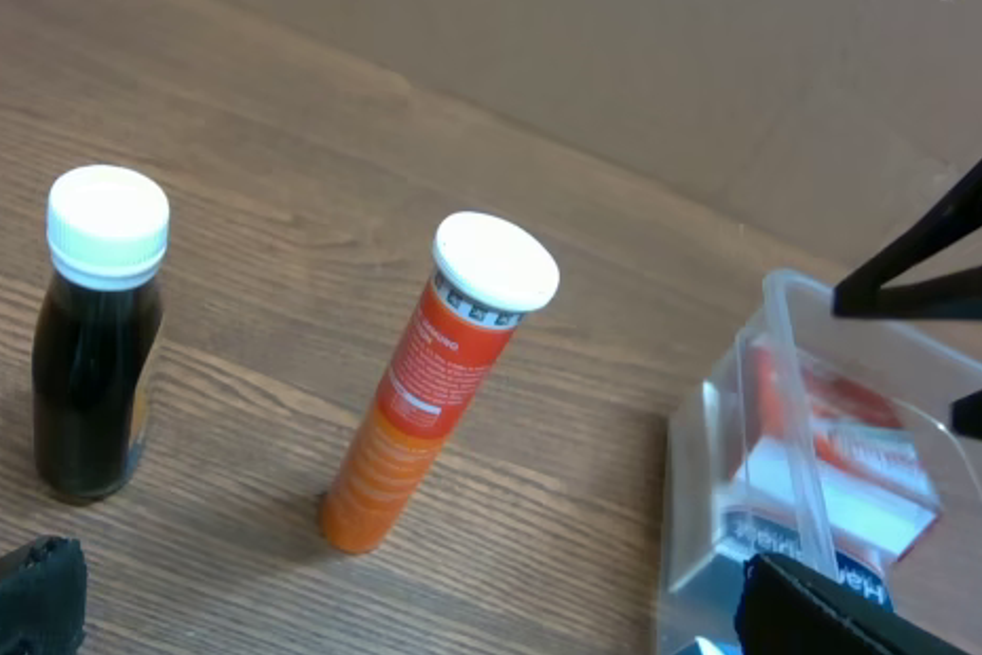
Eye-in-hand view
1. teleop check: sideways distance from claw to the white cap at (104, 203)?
left: 7.7 centimetres
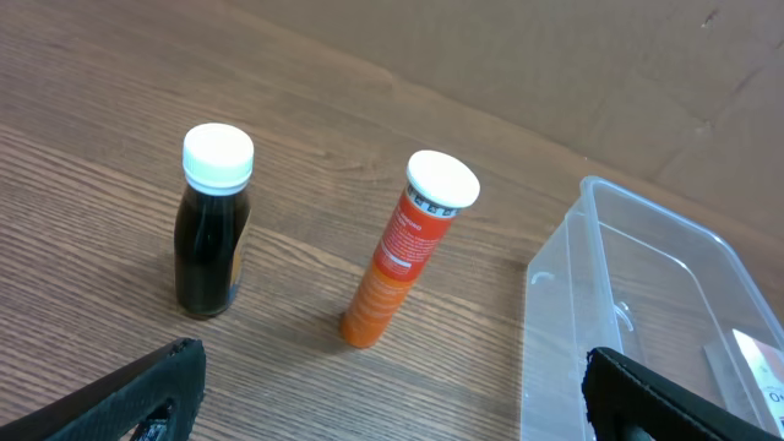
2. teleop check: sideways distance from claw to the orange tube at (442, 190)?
right: 2.1 centimetres
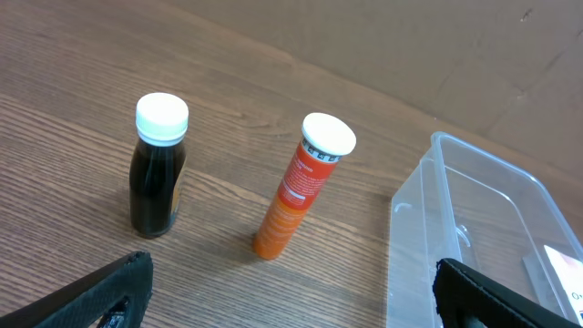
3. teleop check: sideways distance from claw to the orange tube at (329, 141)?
right: 2.1 centimetres
